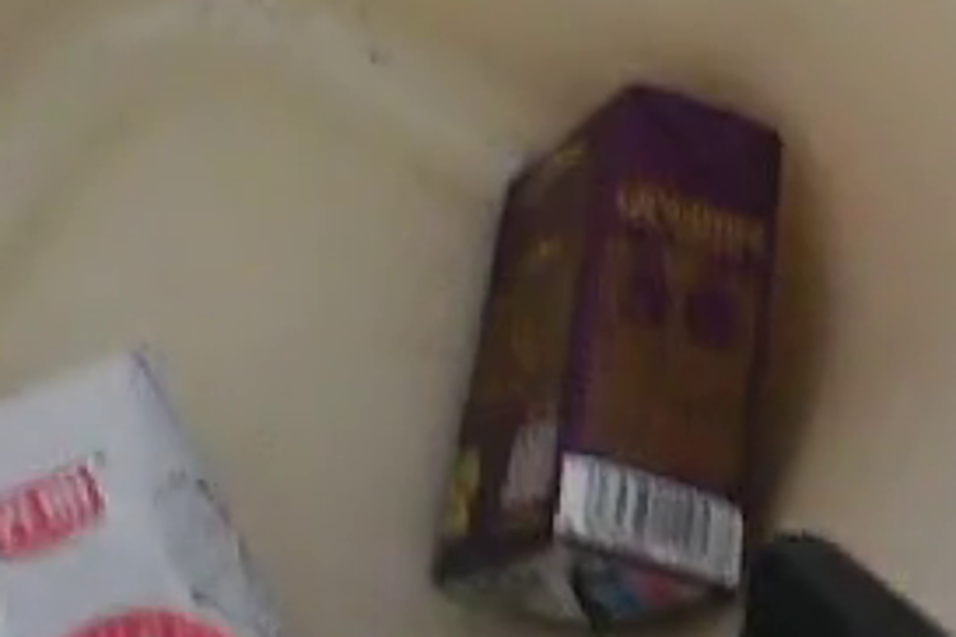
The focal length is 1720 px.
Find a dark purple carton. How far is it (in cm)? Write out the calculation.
Position in the image: (600, 470)
Edge pixels: (578, 622), (679, 96)
Size in the image = sqrt((679 - 578)^2 + (622 - 96)^2) = 536 px
True size: about 9.1 cm
Depth = focal length * true size / size in the image = 1720 * 9.1 / 536 = 29.2 cm
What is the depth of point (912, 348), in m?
0.247
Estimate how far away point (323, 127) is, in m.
0.339
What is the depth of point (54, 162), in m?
0.325
